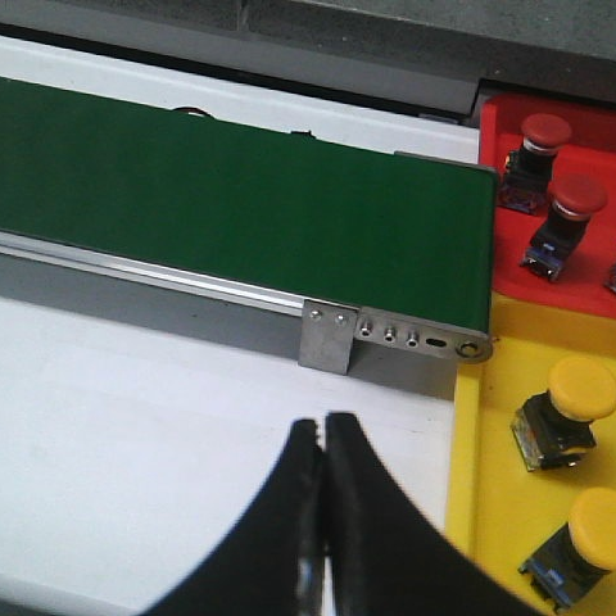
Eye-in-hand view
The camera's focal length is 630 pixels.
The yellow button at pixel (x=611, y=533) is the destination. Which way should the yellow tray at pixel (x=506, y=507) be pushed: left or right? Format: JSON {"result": "right"}
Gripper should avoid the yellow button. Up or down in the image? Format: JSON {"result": "up"}
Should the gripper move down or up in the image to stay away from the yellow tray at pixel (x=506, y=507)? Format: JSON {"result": "up"}
